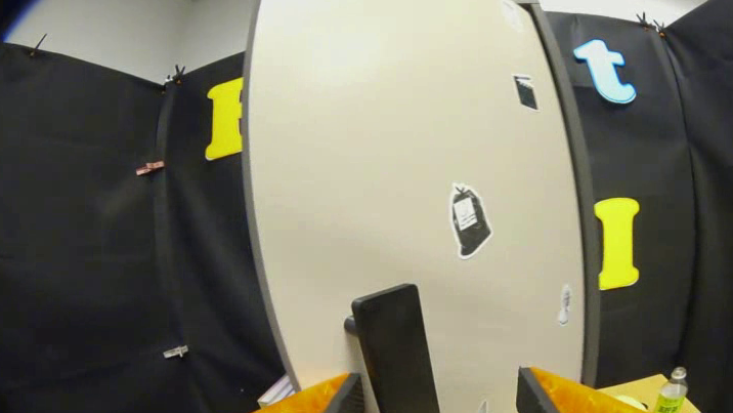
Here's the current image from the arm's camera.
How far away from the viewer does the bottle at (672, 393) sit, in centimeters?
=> 29.4 cm
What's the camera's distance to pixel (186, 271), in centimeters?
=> 94.4 cm
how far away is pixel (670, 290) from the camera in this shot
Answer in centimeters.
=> 69.1 cm
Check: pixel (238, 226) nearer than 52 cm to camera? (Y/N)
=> N
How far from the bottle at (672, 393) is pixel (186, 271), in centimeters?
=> 126.8 cm
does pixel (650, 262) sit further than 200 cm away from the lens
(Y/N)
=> N
